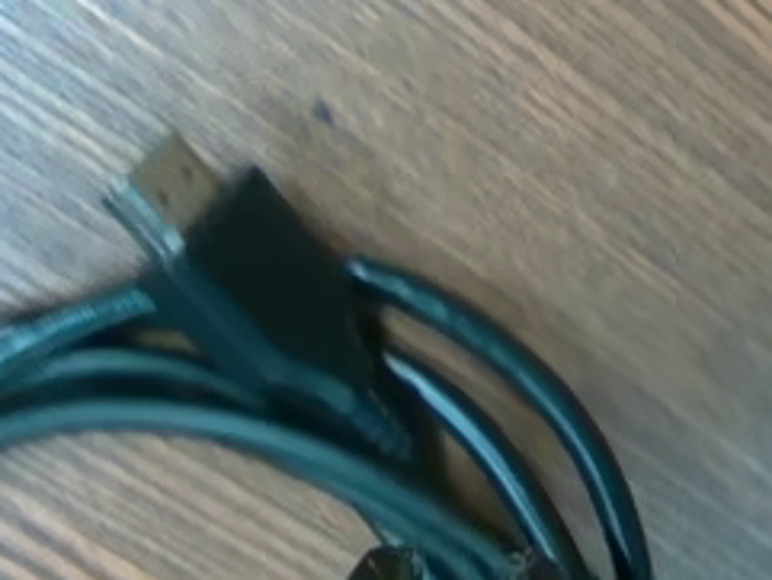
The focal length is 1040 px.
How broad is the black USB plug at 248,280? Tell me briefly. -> The black USB plug at 248,280 is roughly 2.2 cm across.
